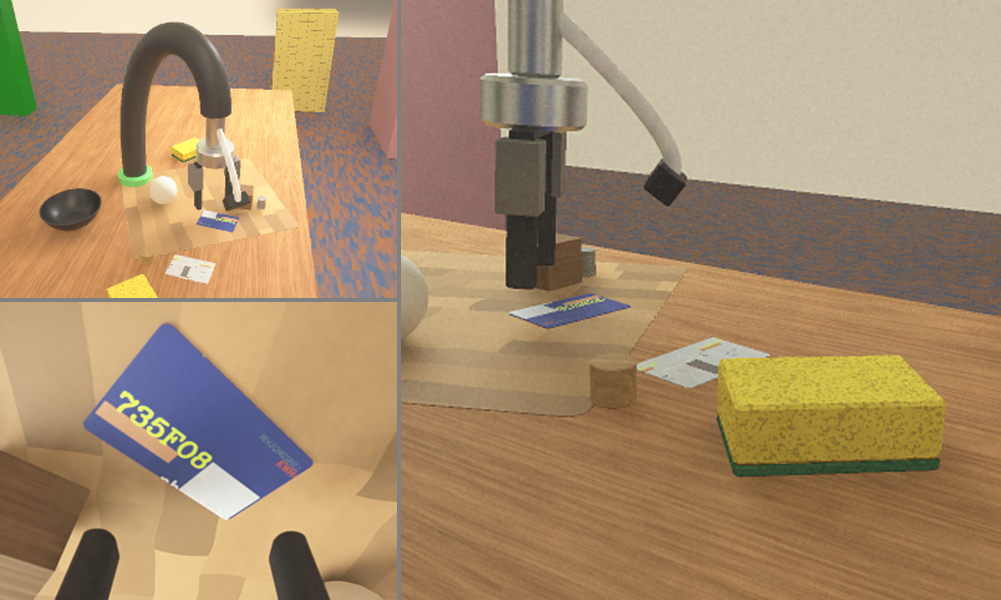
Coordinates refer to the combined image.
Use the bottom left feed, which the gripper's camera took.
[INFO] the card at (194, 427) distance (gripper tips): 4.9 centimetres
